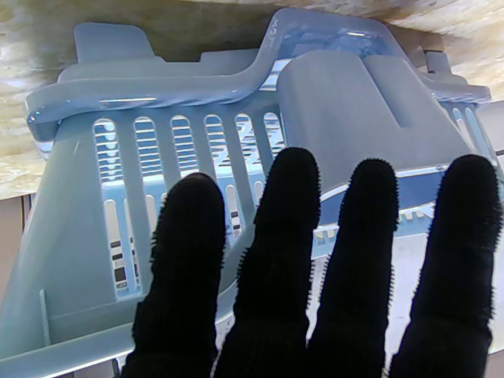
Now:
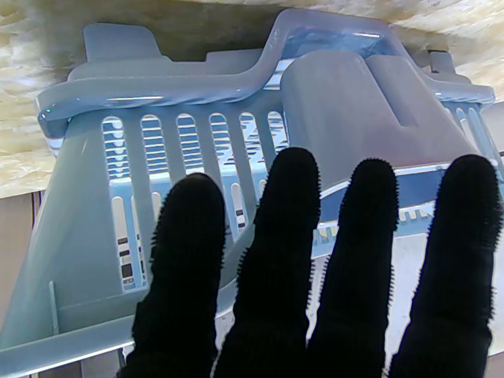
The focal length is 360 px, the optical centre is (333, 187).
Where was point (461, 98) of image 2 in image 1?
[457, 99]
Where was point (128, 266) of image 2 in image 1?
[121, 270]
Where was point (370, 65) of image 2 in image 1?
[367, 65]
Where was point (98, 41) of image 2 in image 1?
[89, 41]
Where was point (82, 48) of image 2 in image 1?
[72, 49]
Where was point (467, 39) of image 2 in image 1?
[463, 38]
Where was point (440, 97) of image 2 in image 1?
[437, 97]
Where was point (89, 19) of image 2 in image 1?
[79, 18]
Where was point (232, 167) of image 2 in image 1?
[227, 169]
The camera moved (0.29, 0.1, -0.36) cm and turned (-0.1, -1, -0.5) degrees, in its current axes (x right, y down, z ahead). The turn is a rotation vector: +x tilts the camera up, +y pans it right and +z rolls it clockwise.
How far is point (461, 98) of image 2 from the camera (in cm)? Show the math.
Same point in image 1: (457, 99)
Lens distortion: small
Corrected for the turn = (457, 99) rotated by (0.1, 1, 0.5) degrees = (465, 99)
Parallax in x = 465 - 461 = 4 px, too small to triangulate
Depth ~ 34.9 cm
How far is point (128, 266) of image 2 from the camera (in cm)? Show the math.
Same point in image 1: (121, 270)
Lens distortion: small
Corrected for the turn = (121, 270) rotated by (0.1, 1, 0.5) degrees = (129, 267)
Parallax in x = 129 - 128 = 1 px, too small to triangulate
Depth ~ 19.3 cm
